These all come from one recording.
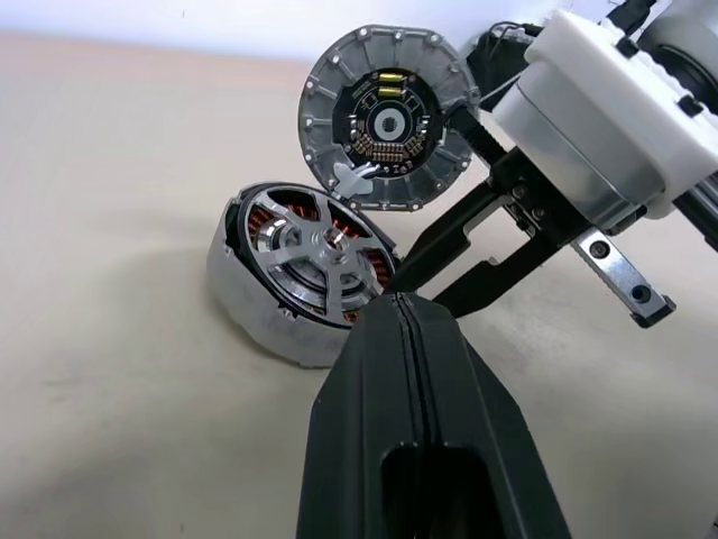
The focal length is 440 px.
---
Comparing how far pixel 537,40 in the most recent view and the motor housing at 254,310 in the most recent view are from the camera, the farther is the motor housing at 254,310 in the most recent view.
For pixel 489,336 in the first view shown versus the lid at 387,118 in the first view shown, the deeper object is pixel 489,336 in the first view shown.
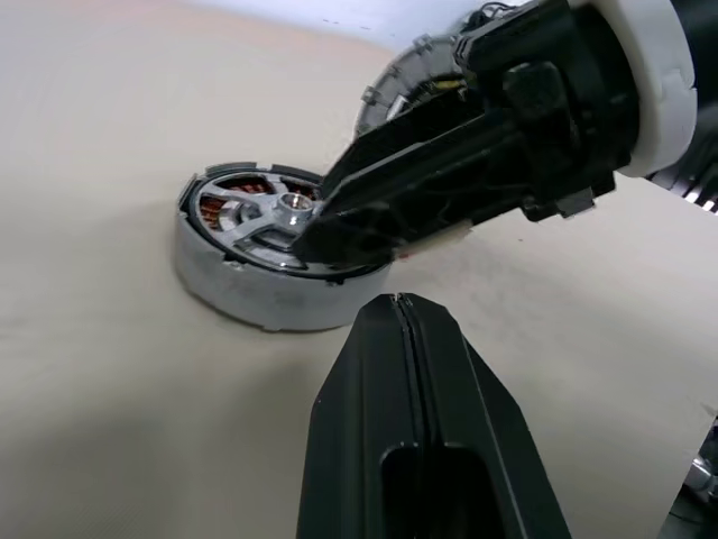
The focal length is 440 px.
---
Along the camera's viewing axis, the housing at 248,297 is 16.6 cm out.
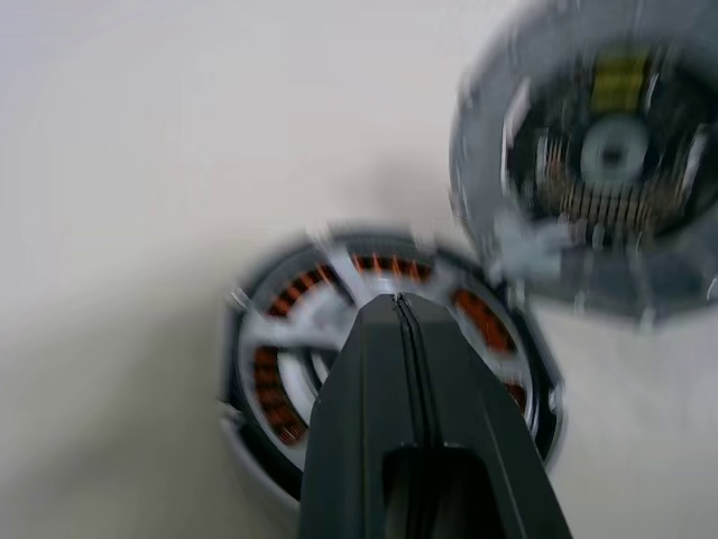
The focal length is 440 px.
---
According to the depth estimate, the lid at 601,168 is 12.7 cm from the camera.
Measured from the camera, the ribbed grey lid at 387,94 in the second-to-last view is 18.9 cm away.
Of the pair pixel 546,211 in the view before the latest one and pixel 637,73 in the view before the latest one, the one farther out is pixel 546,211 in the view before the latest one.
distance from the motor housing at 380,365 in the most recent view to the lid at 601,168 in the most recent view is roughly 9.9 cm
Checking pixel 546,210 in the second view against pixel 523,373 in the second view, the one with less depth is pixel 546,210 in the second view.
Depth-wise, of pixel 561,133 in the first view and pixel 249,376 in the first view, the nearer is pixel 561,133 in the first view.
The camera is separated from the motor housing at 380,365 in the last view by 6.8 cm.
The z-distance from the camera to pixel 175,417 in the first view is 15.7 cm.
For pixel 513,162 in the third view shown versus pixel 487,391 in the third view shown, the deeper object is pixel 513,162 in the third view shown.
